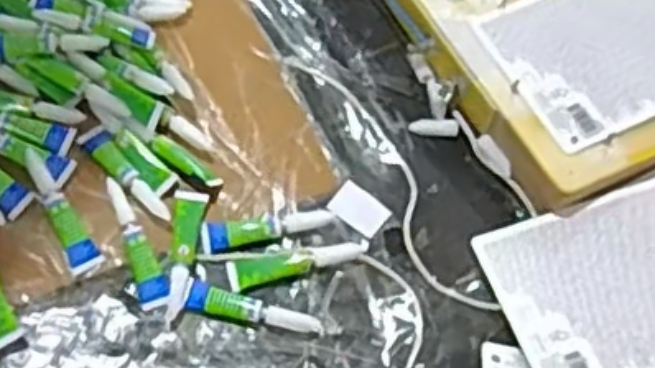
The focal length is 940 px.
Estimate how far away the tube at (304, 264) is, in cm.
57.6
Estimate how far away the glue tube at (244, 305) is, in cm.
55.9
